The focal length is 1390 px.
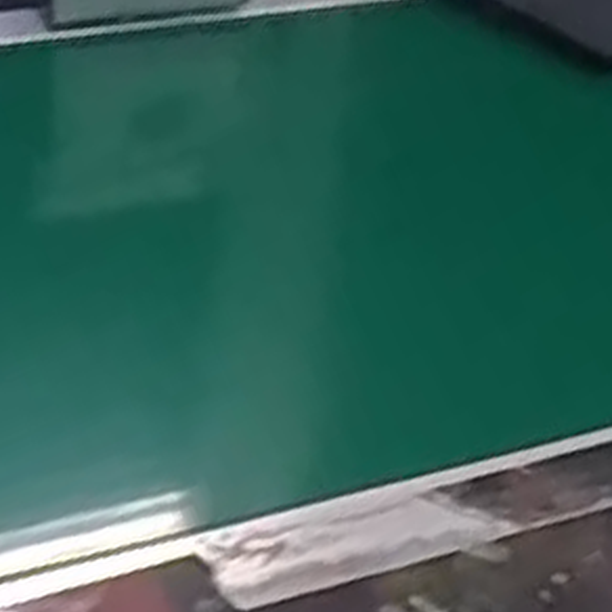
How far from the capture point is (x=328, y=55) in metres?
0.944

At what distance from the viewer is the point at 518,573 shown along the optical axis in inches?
18.88

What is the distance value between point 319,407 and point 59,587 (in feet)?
1.923

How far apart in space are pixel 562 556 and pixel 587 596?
1.8 centimetres

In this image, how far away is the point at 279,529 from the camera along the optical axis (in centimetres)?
48.5

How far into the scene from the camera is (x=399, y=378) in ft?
3.267

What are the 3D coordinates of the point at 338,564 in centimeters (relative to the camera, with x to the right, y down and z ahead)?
(1.1, 8.8, 47.2)

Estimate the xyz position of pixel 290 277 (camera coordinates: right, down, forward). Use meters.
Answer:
(-0.012, -0.020, 1.015)

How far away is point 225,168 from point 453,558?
51.8 centimetres

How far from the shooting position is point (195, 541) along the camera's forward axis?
46.9 centimetres

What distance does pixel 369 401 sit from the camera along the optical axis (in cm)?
101.0

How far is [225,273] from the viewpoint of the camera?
39.23 inches

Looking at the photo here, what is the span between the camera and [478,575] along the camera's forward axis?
47.9 centimetres

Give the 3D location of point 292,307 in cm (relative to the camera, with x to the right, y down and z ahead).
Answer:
(-1.0, 0.1, 102.1)

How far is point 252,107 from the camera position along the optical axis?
37.37 inches
